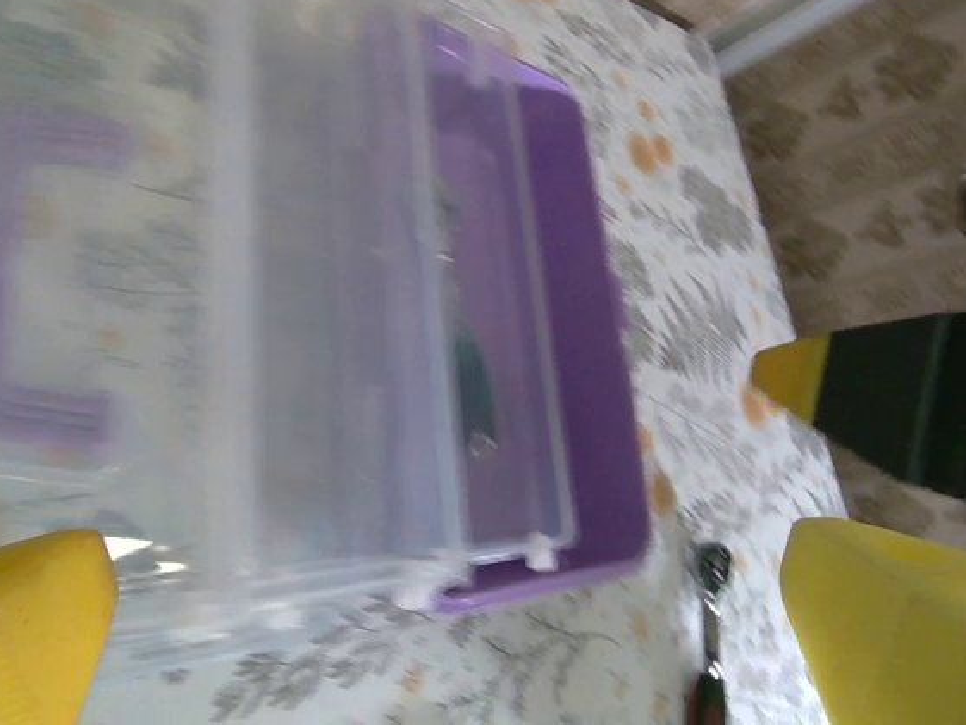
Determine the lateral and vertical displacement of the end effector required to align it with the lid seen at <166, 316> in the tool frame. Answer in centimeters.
left 11.3 centimeters; down 5.0 centimeters
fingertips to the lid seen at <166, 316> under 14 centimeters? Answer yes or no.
no
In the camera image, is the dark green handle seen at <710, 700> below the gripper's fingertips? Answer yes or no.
yes
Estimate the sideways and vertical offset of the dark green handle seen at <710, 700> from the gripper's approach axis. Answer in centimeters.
right 17.4 centimeters; down 33.7 centimeters
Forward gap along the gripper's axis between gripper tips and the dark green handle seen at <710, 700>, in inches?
8.1 inches
